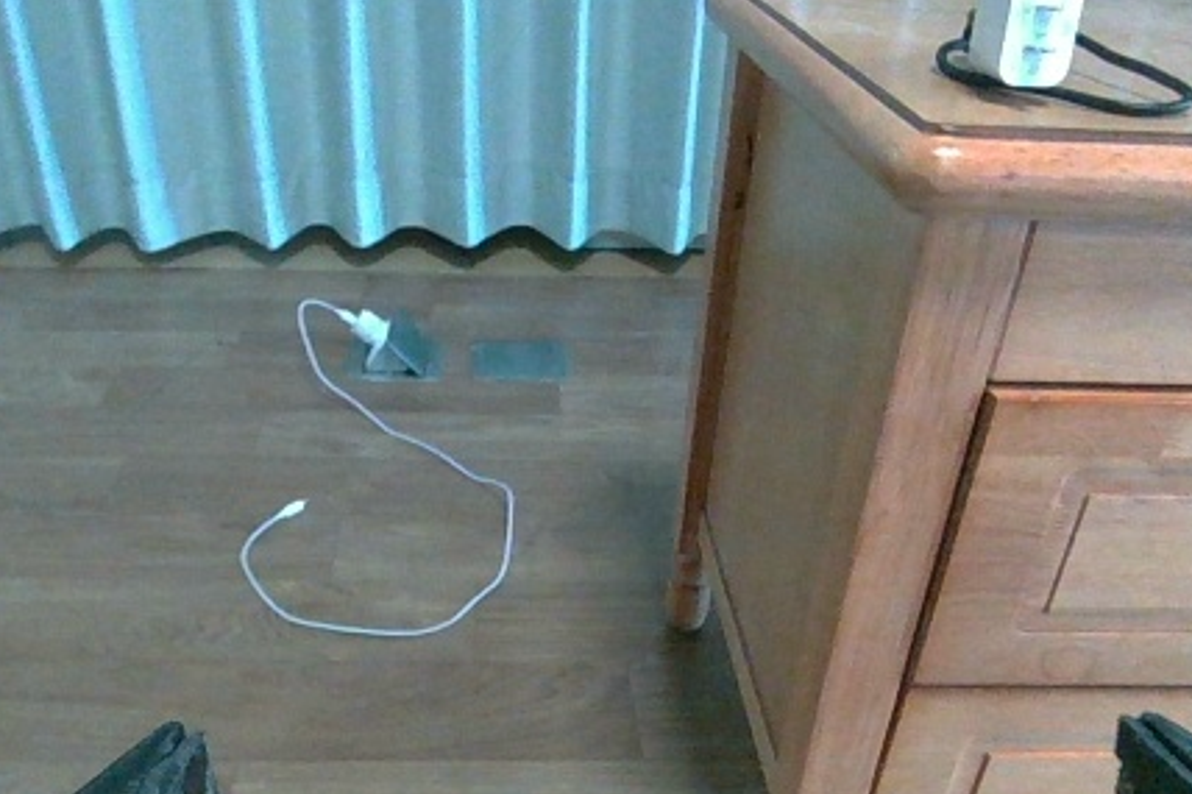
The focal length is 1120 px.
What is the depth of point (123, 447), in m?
1.240
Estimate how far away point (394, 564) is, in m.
1.061
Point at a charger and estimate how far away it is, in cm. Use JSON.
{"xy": [1029, 23], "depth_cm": 38.1}
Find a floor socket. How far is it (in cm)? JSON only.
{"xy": [519, 357], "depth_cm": 147.4}
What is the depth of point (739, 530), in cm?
74.4
